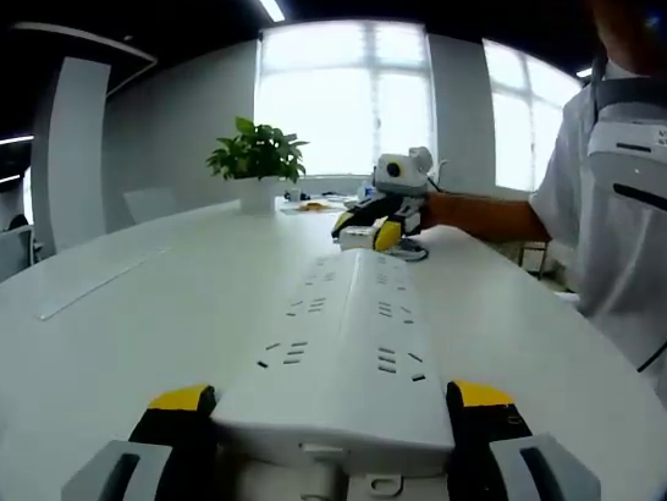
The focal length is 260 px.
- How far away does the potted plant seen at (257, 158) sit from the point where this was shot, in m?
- Maybe 0.842 metres.
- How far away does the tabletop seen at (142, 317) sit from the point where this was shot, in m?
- Maybe 0.168 metres.
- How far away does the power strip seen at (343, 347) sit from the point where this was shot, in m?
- Maybe 0.106 metres.
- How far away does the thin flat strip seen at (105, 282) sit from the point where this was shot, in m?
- Maybe 0.233 metres.
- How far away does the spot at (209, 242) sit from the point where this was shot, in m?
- Maybe 0.431 metres.
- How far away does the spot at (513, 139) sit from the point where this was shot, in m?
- Maybe 2.149 metres.
